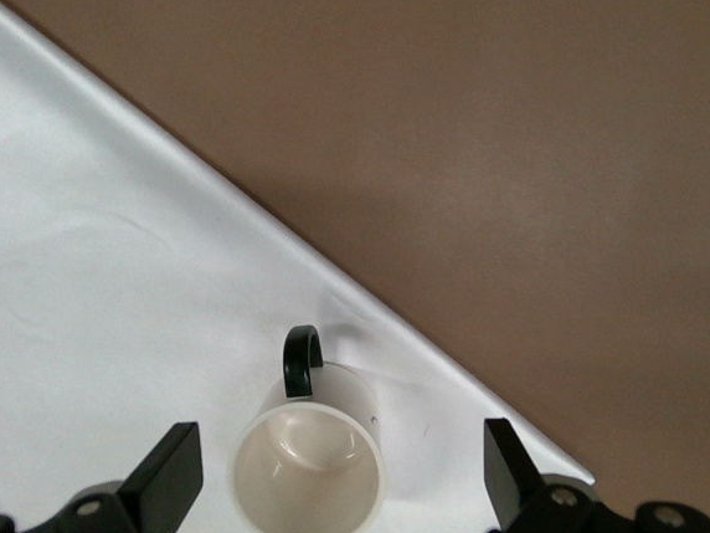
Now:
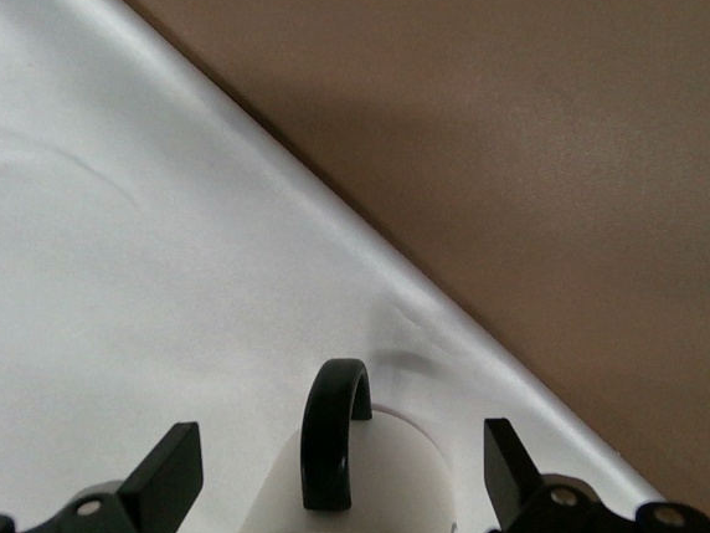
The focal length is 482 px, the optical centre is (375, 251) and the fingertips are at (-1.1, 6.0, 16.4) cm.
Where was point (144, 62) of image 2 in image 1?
[176, 162]
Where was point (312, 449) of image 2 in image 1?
[290, 360]
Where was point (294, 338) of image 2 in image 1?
[269, 319]
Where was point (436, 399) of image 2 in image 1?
[362, 353]
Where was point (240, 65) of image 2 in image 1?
[236, 162]
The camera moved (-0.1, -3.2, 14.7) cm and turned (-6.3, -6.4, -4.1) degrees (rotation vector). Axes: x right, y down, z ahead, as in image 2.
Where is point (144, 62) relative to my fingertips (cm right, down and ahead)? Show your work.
In image 1: (176, 162)
Lens distortion: small
Corrected for the turn = (176, 162) rotated by (6.3, 6.4, 4.1) degrees = (240, 98)
Disparity in x = 240 - 144 = 96 px
Pixels from centre = 240 - 375 = -135 px
Depth = (focal length * move right - pixels from centre * move ahead) / disparity = (482 * (-0.1) - (-135) * 14.7) / 96 = (-48.2 - (-1984.5)) / 96 = 1936.3 / 96 = 20.2 cm
Right of the camera = (x - centre x) * depth / focal length = (144 - 375) * 20.2 / 482 = -9.7 cm
Down from the camera = (y - centre y) * depth / focal length = (62 - 251) * 20.2 / 482 = -7.9 cm
Offset = (right, down, depth) - fingertips = (-9.7, -7.9, 20.2) - (-1.1, 6.0, 16.4) = (-8.6, -13.9, 3.8) cm
Between the fingers? no
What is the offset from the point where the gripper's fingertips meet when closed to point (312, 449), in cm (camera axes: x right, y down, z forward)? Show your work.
In image 1: (290, 360)
Lens distortion: small
Corrected for the turn = (290, 360) rotated by (6.3, 6.4, 4.1) degrees = (340, 300)
Disparity in y = 300 - 449 = -149 px
Pixels from centre = 300 - 251 = 49 px
Depth = (focal length * move down - pixels from centre * move ahead) / disparity = (482 * (-3.2) - 49 * 14.7) / (-149) = (-1542.4 - 720.3) / (-149) = -2262.7 / (-149) = 15.2 cm
Right of the camera = (x - centre x) * depth / focal length = (312 - 375) * 15.2 / 482 = -2.0 cm
Down from the camera = (y - centre y) * depth / focal length = (449 - 251) * 15.2 / 482 = 6.2 cm
Offset = (right, down, depth) - fingertips = (-2.0, 6.2, 15.2) - (-1.1, 6.0, 16.4) = (-0.9, 0.2, -1.2) cm
Between the fingers? yes
